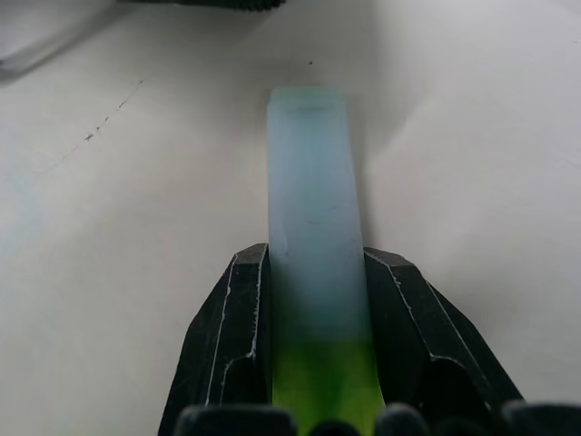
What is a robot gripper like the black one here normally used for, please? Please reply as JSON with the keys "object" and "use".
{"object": "robot gripper", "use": "grasping, holding and moving objects"}
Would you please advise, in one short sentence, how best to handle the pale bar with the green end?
Hold it gently but firmly by its long sides, and avoid squeezing too hard.
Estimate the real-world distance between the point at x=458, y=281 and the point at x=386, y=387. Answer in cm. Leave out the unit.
5.4
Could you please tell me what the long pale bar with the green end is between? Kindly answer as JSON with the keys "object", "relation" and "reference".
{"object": "long pale bar with a green end", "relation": "between", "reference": "the two black gripper jaws"}
